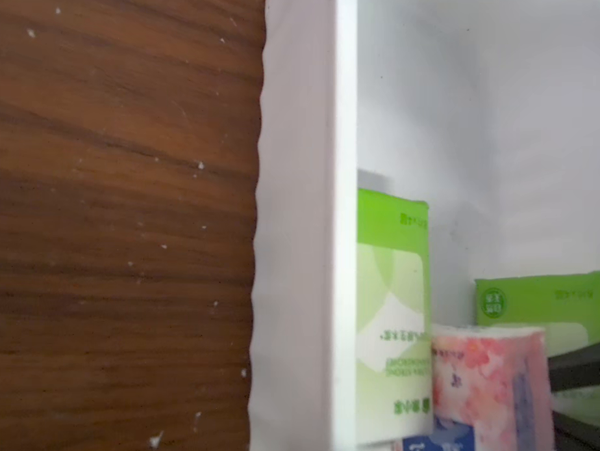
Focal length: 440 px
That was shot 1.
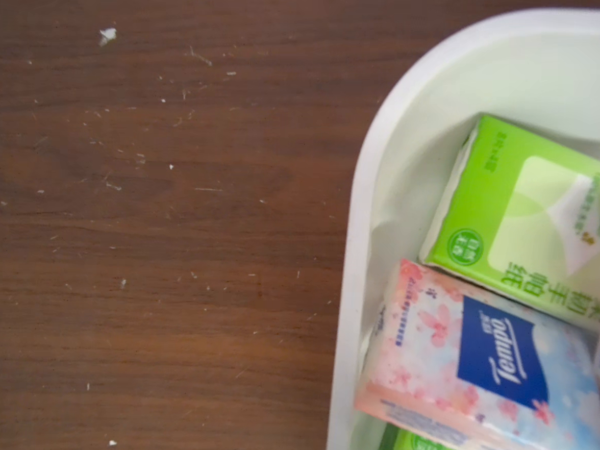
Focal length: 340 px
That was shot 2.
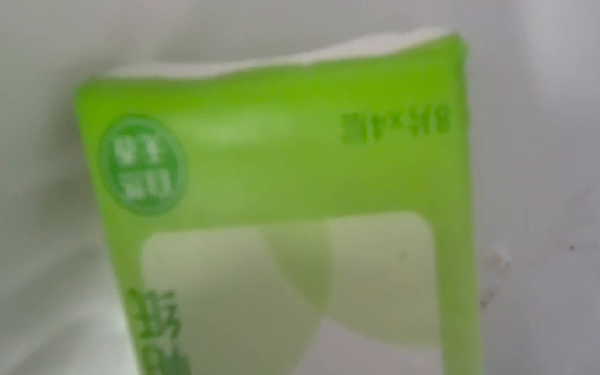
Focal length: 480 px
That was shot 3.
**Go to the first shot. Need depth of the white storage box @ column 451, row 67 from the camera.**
22 centimeters

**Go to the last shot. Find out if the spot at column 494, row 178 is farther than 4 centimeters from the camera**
Yes

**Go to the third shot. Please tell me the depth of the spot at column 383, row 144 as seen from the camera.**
6 centimeters

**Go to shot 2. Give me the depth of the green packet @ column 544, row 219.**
12 centimeters

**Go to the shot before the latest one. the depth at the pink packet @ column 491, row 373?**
10 centimeters

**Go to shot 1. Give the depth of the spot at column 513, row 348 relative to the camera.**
13 centimeters

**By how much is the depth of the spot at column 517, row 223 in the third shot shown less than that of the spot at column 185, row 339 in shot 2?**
7 centimeters

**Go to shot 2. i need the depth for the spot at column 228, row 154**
17 centimeters

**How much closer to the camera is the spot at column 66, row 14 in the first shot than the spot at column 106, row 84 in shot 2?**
5 centimeters

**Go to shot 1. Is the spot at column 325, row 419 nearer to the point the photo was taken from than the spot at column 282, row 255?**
Yes

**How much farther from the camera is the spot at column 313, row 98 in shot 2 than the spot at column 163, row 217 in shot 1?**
3 centimeters

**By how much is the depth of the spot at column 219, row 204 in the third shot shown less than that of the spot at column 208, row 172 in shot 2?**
10 centimeters

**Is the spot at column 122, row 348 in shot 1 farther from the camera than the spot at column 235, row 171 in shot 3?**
Yes

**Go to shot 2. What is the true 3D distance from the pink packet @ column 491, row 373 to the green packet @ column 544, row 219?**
6 centimeters

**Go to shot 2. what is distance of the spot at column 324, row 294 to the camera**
15 centimeters

